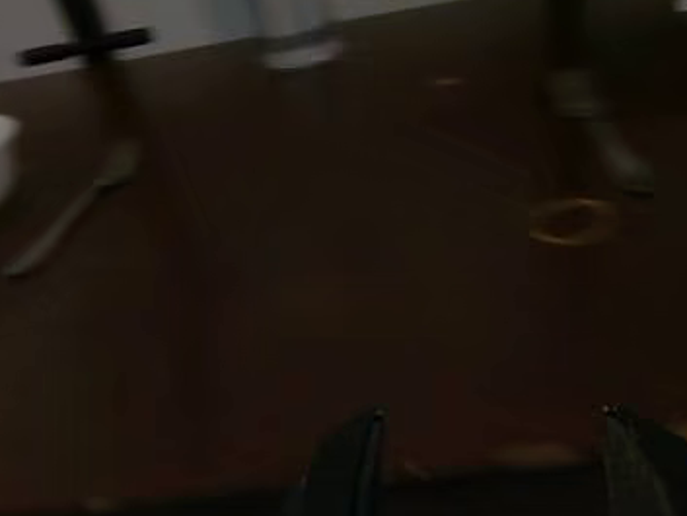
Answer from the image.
Question: I need to know: is the surface at [491, 444] over 7.6 inches from the camera? Write 1 for yes and 0 for no.
Answer: 1

Question: Give me the range from the camera to the surface at [74, 267]. Tell me briefly.
Answer: Depth: 19.4 inches.

Question: Find the depth of the surface at [485, 450]. Tell me briefly.
Answer: The surface at [485, 450] sits about 11.2 inches away.

Question: 9 inches — is the surface at [162, 439] closer than that to the camera? Write 1 for yes and 0 for no.
Answer: 0

Question: Calculate the distance from the surface at [419, 468] to the surface at [74, 267]. Tell me briefly.
Answer: I'd say 11.5 inches.

Question: What distance is the surface at [419, 468] from the camera at? Tell me briefly.
Answer: About 11.1 inches from the camera.

Question: depth from camera for the surface at [123, 193]
Tell me briefly.
Answer: 22.7 inches or so.

Question: please estimate depth for the surface at [86, 429]
Tell me briefly.
Answer: It's roughly 14.0 inches from the lens.

